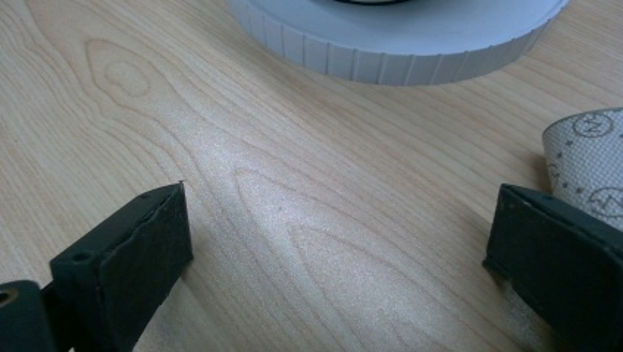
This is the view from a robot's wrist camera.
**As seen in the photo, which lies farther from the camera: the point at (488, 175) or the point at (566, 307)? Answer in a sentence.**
Out of the point at (488, 175) and the point at (566, 307), the one further from the camera is the point at (488, 175).

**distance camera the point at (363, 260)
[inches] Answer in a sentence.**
The image puts the point at (363, 260) at a depth of 3.7 inches.

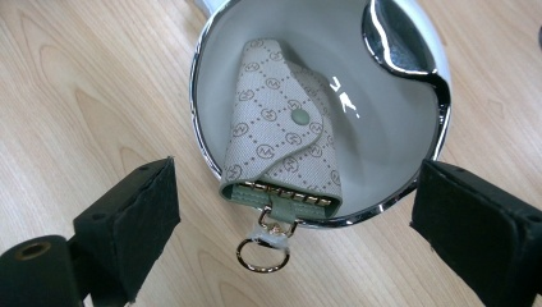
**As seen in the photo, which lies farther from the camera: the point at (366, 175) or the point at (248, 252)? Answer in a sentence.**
Out of the point at (366, 175) and the point at (248, 252), the one further from the camera is the point at (248, 252).

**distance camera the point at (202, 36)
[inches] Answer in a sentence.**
The image puts the point at (202, 36) at a depth of 5.3 inches.

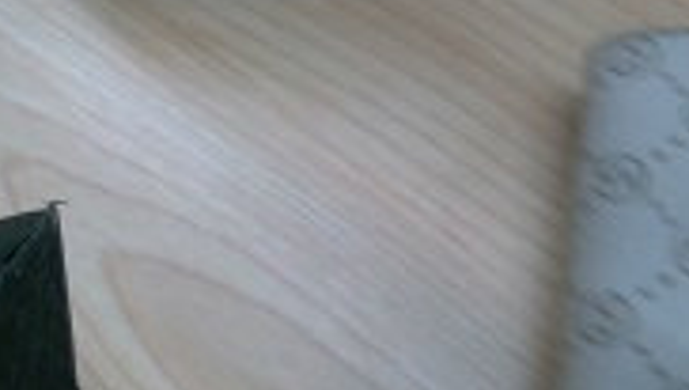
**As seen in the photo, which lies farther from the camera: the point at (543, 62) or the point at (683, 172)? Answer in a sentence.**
Out of the point at (543, 62) and the point at (683, 172), the one further from the camera is the point at (543, 62).

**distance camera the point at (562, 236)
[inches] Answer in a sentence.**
The image puts the point at (562, 236) at a depth of 6.0 inches.

